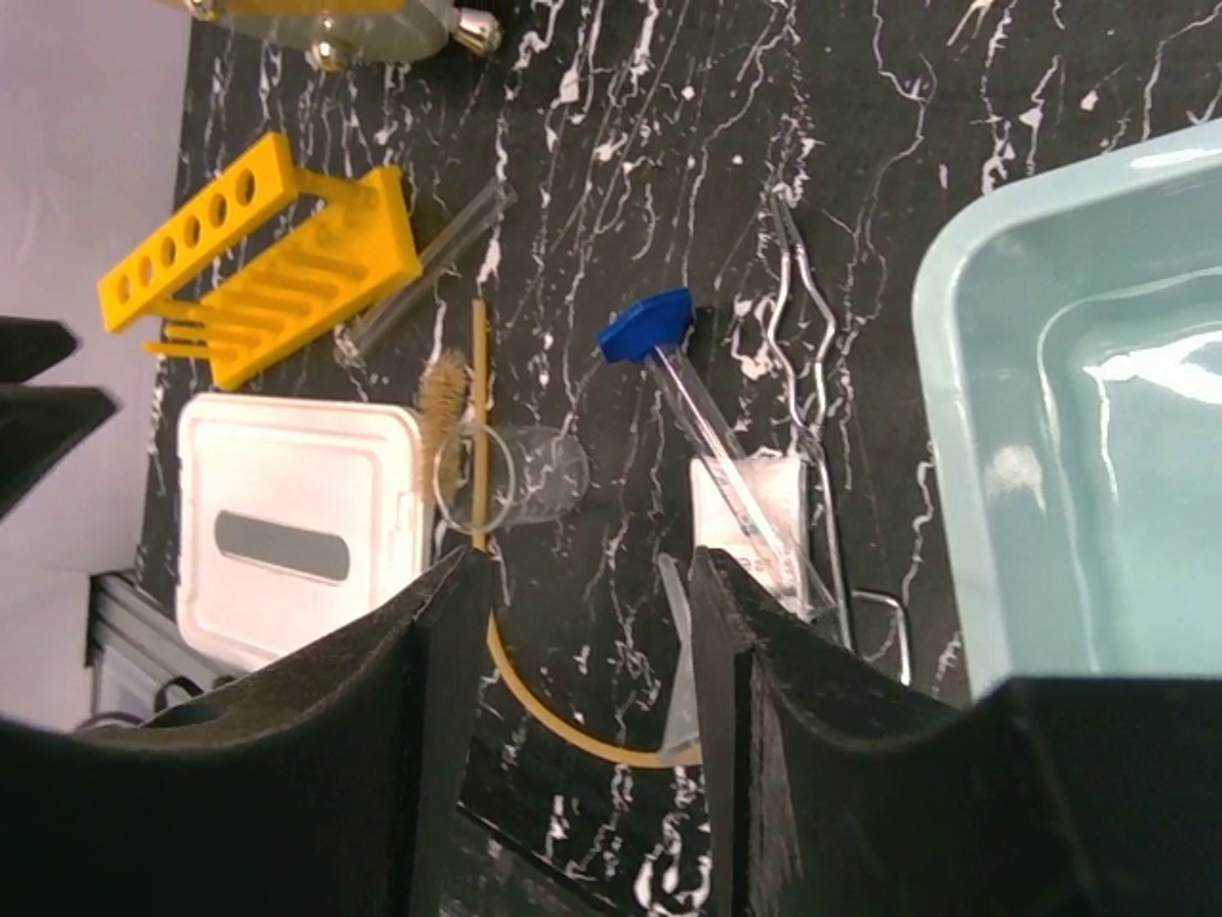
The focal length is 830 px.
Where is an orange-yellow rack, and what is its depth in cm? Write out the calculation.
Pixel: (342, 262)
Opposite edges: (212, 182), (308, 340)
Apparent size = √((308 - 212)² + (340 - 182)²) = 185 px
Physical size ≈ 12.3 cm
Distance from the camera = focal length × physical size / apparent size = 830 × 12.3 / 185 = 55.2 cm
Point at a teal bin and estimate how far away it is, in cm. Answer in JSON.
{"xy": [1175, 300], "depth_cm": 29.1}
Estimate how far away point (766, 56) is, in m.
0.403
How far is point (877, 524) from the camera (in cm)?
37.9
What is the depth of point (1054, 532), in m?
0.289
